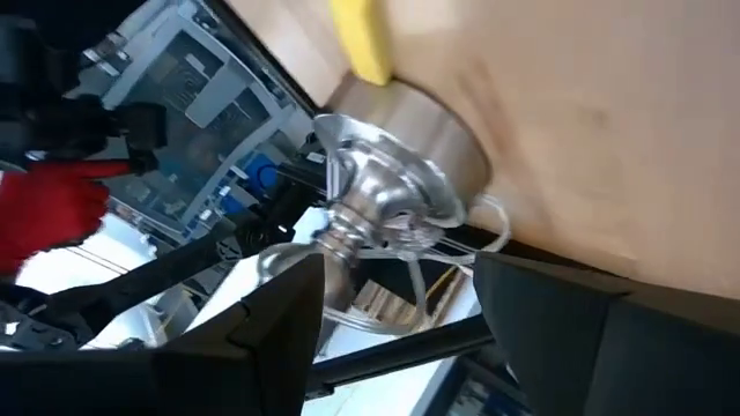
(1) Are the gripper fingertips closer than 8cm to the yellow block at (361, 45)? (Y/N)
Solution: N
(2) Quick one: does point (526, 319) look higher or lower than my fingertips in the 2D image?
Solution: lower
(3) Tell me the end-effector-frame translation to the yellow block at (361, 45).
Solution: left: 1.4cm; up: 6.5cm; forward: 11.2cm
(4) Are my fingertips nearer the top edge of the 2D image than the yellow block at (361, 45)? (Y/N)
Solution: N
